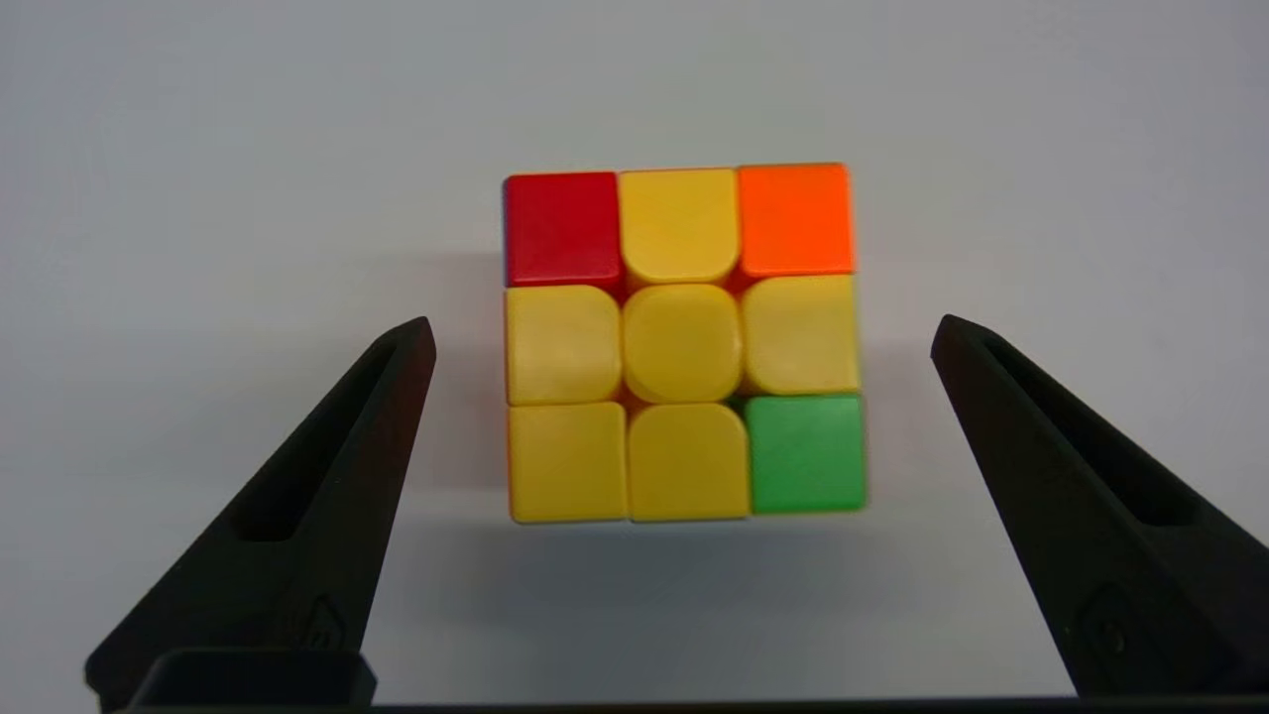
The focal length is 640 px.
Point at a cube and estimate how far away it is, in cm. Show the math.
Pixel: (808, 464)
Edges: (803, 395), (808, 510)
Size in pixels = sqrt((808 - 803)^2 + (510 - 395)^2) = 115 px
Actual size ≈ 1.9 cm
Distance from the camera = focal length * actual size / size in pixels = 640 * 1.9 / 115 = 10.6 cm
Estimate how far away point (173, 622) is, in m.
0.06
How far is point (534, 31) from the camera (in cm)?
17.1
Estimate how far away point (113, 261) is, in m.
0.16
